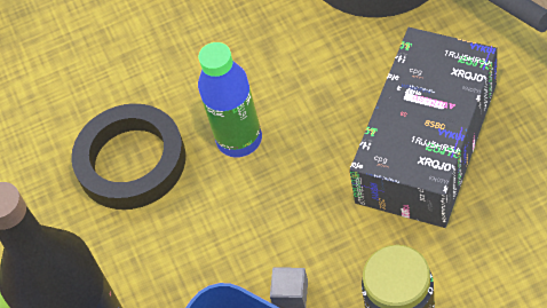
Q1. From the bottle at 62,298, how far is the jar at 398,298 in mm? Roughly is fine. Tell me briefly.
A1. Just about 275 mm.

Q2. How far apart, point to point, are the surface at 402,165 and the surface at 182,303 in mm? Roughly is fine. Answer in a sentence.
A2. The distance is about 246 mm.

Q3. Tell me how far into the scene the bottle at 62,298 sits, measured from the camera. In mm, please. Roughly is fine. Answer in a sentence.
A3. I'd say 966 mm.

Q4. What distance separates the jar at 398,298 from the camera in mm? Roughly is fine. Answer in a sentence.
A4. That's 1023 mm.

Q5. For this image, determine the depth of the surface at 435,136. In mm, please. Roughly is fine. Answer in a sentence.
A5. The depth is 1146 mm.

